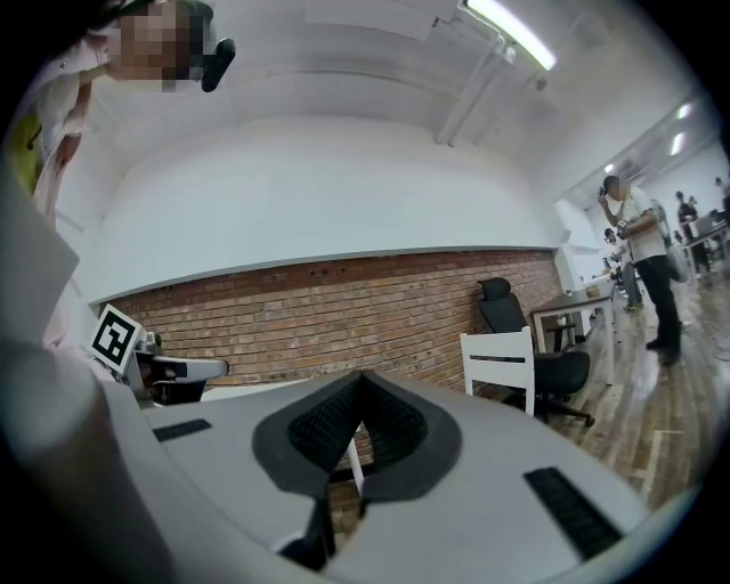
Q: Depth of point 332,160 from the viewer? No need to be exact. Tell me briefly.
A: Looks like 1143 mm.
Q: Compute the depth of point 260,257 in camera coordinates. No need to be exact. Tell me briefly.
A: Roughly 878 mm.
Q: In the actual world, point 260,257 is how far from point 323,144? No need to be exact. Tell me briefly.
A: It's about 1106 mm.
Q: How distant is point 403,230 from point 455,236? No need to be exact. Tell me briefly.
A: Straight line: 437 mm.
